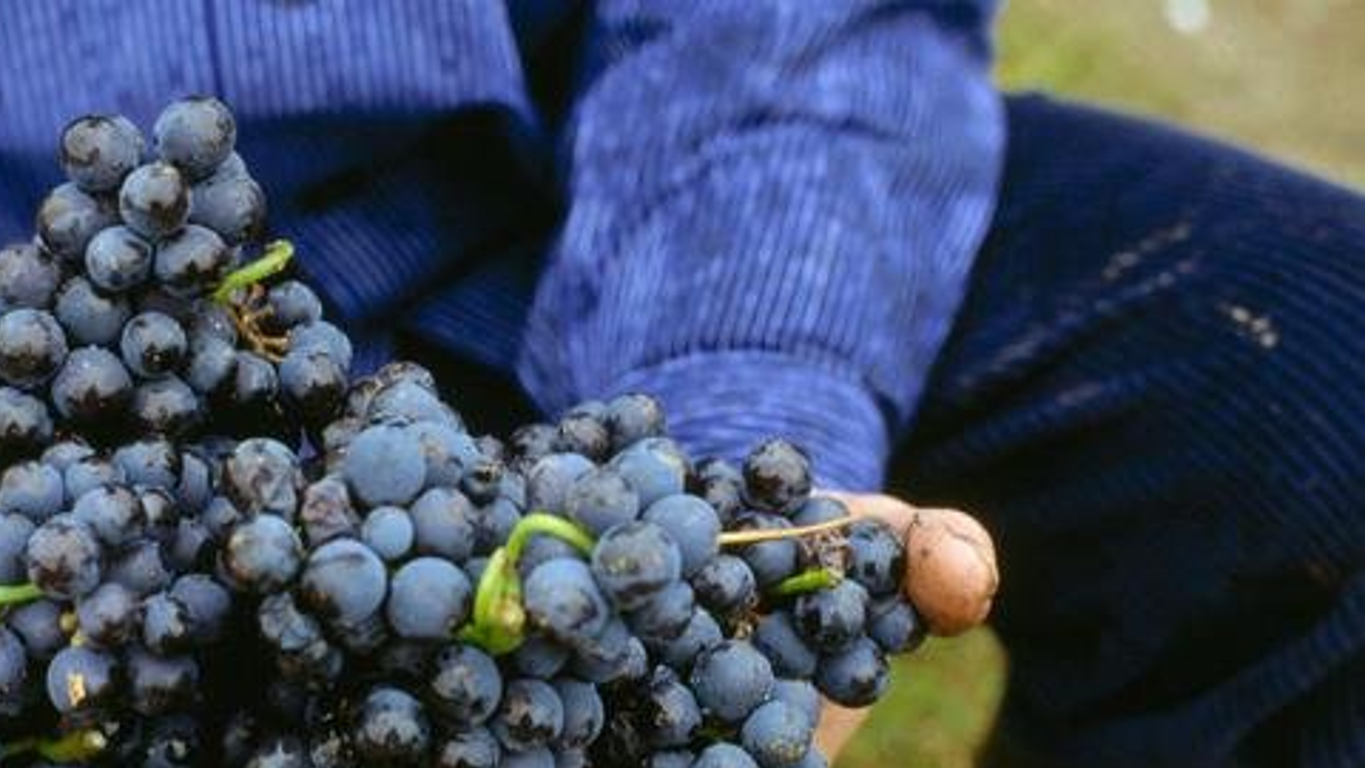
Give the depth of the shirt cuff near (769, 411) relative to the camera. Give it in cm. 67 cm
